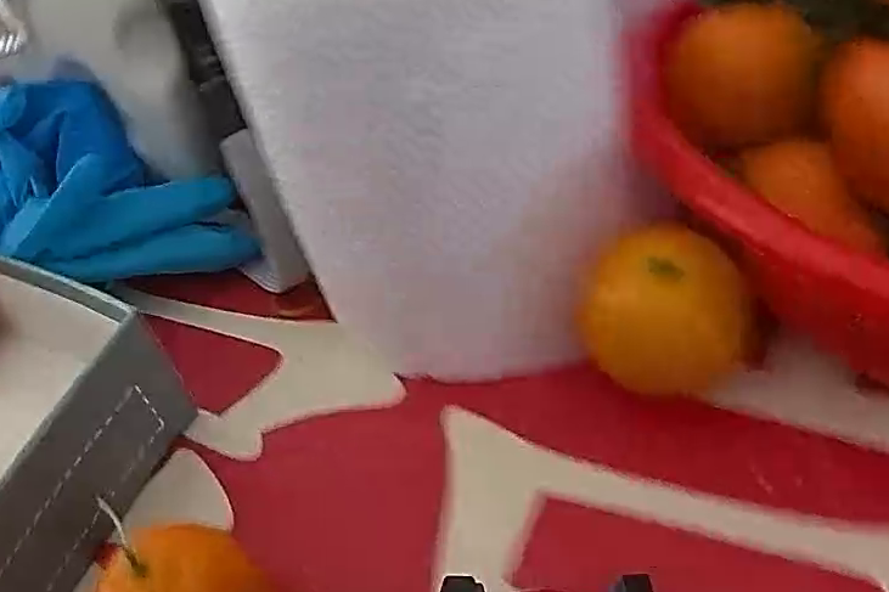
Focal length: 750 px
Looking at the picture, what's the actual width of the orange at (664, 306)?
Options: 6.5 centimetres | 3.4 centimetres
3.4 centimetres
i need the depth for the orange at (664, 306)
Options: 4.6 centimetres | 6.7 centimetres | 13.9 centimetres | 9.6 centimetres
13.9 centimetres
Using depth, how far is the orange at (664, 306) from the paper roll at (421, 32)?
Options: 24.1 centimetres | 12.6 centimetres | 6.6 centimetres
6.6 centimetres
